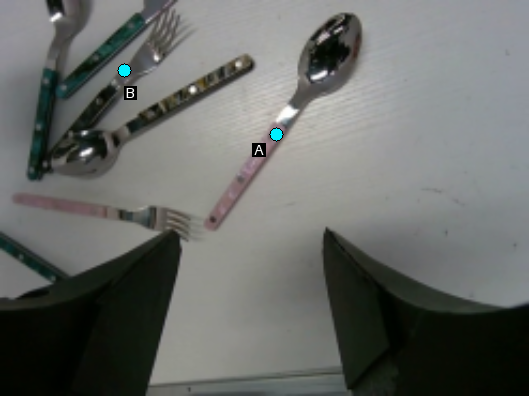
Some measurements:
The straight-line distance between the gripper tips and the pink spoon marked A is 144 millimetres.
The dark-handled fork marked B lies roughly 243 millimetres from the fingertips.
